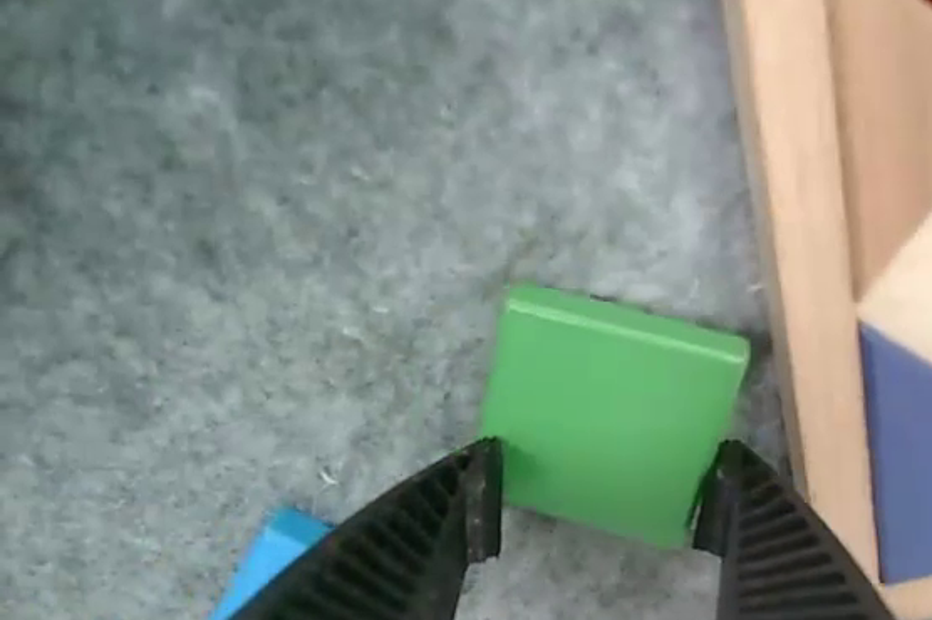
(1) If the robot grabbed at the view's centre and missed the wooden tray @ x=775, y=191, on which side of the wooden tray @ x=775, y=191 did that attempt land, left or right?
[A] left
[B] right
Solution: [A]
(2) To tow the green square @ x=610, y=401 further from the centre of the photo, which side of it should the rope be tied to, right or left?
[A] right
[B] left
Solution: [A]
